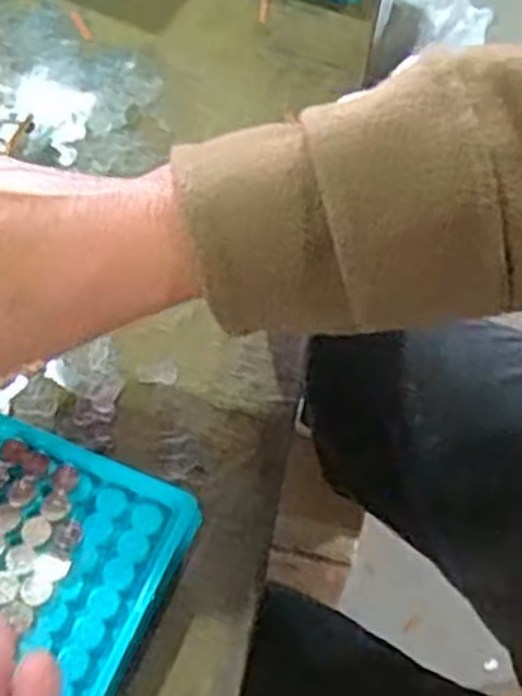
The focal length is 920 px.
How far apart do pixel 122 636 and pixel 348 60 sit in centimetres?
30.8

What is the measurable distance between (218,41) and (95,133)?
88mm

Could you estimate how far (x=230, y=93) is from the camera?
18.53 inches

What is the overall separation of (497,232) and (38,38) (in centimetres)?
30.0

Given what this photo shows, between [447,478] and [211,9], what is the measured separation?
11.01 inches

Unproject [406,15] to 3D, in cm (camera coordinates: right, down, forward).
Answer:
(17.0, -38.6, 105.7)

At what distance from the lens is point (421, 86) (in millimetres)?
295

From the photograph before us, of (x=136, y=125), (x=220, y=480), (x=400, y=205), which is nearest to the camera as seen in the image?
(x=400, y=205)

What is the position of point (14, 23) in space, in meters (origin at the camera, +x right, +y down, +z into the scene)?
(-0.133, -0.176, 0.491)

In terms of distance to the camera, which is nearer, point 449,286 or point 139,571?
point 449,286

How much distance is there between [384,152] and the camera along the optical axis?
28.7cm

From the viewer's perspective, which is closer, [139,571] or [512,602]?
[139,571]

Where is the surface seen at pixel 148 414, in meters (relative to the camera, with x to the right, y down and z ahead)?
(-0.048, 0.028, 0.393)

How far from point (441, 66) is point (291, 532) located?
651 mm

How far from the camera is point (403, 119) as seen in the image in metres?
0.289

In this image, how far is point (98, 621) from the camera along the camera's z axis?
34.0cm

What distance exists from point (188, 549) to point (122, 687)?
0.054 meters

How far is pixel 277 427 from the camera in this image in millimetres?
391

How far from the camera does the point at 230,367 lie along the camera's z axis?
0.402 m

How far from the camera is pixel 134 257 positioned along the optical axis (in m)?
0.289

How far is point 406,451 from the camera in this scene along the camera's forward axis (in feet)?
1.547

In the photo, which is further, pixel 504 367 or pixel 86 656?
pixel 504 367

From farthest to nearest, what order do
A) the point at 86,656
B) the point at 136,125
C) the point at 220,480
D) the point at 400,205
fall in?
1. the point at 136,125
2. the point at 220,480
3. the point at 86,656
4. the point at 400,205
